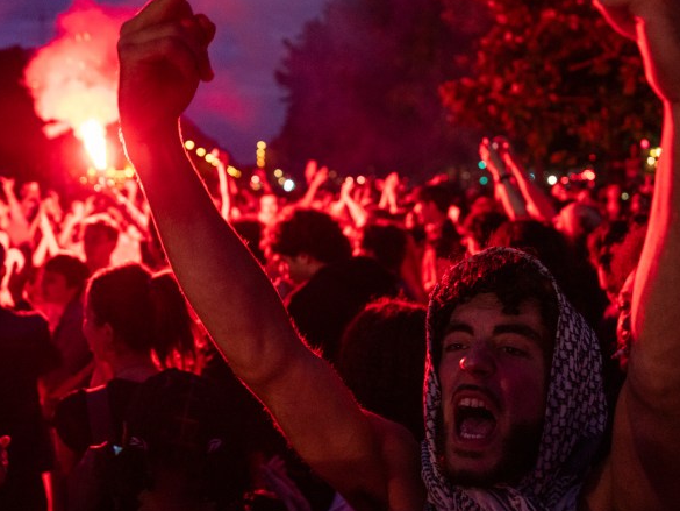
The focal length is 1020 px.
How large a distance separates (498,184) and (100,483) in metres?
4.47

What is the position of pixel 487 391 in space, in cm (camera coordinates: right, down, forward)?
(32, 29, 217)

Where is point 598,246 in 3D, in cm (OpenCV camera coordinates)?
(156, -6, 610)

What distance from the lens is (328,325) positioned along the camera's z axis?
5281mm

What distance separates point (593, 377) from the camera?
2257 millimetres

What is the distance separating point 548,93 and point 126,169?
756cm

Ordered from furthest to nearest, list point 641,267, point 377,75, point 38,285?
1. point 377,75
2. point 38,285
3. point 641,267

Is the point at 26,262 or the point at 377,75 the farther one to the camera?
the point at 377,75

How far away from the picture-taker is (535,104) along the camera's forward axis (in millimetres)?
18197

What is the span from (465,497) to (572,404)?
306 mm

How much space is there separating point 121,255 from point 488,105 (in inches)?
470

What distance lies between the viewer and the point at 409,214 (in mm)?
12430

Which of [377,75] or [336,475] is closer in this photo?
[336,475]

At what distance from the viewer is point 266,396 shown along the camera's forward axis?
7.73 feet

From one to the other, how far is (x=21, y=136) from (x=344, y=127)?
1012 inches

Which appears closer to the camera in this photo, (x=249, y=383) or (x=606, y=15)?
(x=606, y=15)

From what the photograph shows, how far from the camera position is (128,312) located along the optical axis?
464 centimetres

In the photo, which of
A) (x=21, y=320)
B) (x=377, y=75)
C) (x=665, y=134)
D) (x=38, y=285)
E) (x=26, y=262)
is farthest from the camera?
(x=377, y=75)

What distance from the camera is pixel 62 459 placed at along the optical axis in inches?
176

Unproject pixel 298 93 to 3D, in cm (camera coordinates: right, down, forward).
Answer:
(-205, -792, 4985)

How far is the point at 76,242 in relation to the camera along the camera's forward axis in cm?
1218

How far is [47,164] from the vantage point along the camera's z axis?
2535 inches

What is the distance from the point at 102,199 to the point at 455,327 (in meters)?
12.8
